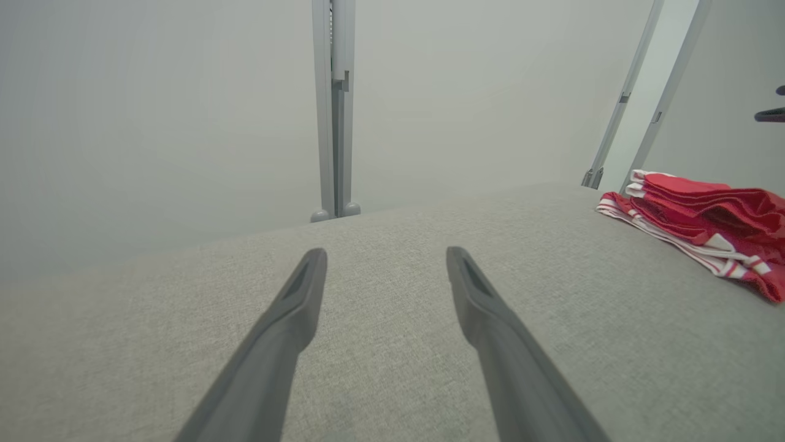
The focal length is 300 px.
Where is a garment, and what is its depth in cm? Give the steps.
Pixel: (705, 221)
Edge pixels: (689, 256), (723, 184)
Span in the image = sqrt((723 - 689)**2 + (256 - 184)**2) = 80 px
Physical span ~ 7.9 cm
Depth = focal length * physical span / span in the image = 300 * 7.9 / 80 = 29.6 cm
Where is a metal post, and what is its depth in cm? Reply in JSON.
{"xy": [338, 123], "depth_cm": 57.5}
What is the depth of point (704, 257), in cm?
29.5
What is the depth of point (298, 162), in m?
0.555
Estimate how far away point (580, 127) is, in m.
0.929
